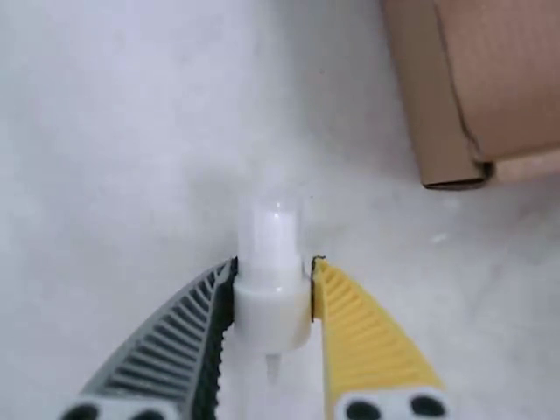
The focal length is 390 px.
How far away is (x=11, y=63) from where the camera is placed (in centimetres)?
15.5

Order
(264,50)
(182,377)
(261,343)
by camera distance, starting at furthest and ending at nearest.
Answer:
(264,50) → (261,343) → (182,377)

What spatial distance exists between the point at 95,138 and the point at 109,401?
4.17 inches

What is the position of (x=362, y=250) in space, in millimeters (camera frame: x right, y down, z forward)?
(29, 14, 139)

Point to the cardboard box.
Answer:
(472, 87)

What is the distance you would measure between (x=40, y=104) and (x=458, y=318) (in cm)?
17.3

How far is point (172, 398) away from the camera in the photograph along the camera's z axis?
3.06 inches

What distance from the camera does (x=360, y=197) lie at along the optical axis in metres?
0.139

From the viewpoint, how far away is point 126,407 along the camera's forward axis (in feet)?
0.237

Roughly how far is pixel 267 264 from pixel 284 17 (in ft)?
0.296

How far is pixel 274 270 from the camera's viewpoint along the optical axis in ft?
0.368

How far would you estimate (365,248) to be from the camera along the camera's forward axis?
0.454 ft

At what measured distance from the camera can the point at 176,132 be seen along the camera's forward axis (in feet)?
0.479

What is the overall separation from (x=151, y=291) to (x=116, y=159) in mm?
51

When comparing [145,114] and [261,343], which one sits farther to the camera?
[145,114]

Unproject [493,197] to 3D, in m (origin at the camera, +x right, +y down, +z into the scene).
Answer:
(0.072, -0.005, 0.134)

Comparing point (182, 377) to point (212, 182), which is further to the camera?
point (212, 182)

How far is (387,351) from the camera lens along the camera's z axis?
9.0 centimetres
